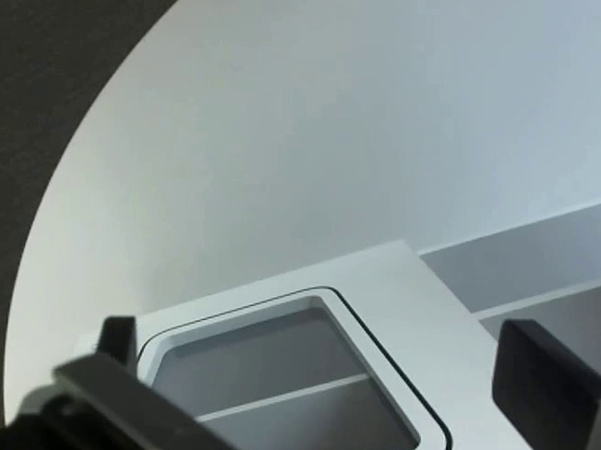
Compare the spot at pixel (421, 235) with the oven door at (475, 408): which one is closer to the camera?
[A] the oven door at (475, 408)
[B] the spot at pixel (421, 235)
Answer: A
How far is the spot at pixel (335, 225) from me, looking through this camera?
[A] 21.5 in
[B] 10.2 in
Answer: A
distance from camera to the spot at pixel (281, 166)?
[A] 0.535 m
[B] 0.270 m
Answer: A
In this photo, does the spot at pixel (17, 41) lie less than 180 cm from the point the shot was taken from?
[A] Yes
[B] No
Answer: A
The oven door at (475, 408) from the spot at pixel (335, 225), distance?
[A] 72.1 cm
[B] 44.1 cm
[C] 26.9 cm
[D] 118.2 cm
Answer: C
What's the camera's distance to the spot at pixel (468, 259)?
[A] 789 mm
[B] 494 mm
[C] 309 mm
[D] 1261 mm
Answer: B
